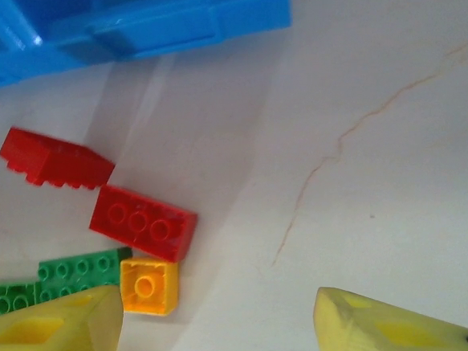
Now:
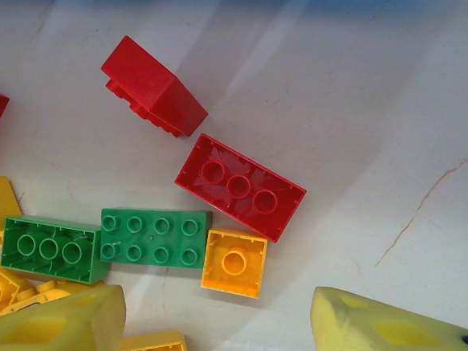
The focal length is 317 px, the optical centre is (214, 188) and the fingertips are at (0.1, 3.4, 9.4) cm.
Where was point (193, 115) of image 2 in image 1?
[99, 169]
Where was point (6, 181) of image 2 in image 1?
out of view
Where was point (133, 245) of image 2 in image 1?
[64, 288]
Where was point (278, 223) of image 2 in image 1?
[173, 246]
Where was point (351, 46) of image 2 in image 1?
[214, 85]
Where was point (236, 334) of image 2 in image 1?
[169, 350]
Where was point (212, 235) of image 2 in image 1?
[123, 266]
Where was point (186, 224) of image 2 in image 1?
[101, 262]
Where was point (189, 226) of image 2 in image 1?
[104, 262]
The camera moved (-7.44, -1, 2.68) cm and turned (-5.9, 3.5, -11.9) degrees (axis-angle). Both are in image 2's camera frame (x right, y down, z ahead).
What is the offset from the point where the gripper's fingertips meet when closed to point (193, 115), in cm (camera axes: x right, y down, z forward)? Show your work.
In image 1: (99, 169)
Lens distortion: small
With the camera's turn undone = (99, 169) rotated by (5.9, -3.5, 11.9) degrees = (85, 109)
Parallax in x = 85 - 193 = -108 px
Pixels from centre = 85 - 214 = -129 px
Depth = (focal length × move right - pixels from centre × move ahead) / parallax = (317 × (-7.44) - (-129) × 2.68) / (-108) = (-2358.48 - (-345.72)) / (-108) = -2012.76 / (-108) = 18.6 cm
Right of the camera = (x - centre x) × depth / focal length = (193 - 214) × 18.6 / 317 = -1.2 cm
Down from the camera = (y - centre y) × depth / focal length = (115 - 188) × 18.6 / 317 = -4.3 cm
From the fingertips = (right, down, depth) - fingertips = (-1.2, -4.3, 18.6) - (0.1, 3.4, 9.4) = (-1.3, -7.7, 9.2) cm
Between the fingers? no
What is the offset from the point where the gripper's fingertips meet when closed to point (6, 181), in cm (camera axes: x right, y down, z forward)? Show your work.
In image 1: out of view, so can't triangulate
Estimated depth ≈ 21.2 cm
Right of the camera ≈ -14.1 cm
Down from the camera ≈ -0.5 cm
From the fingertips = (right, down, depth) - fingertips = (-14.1, -0.5, 21.2) - (0.1, 3.4, 9.4) = (-14.2, -3.9, 11.8) cm
Between the fingers? no
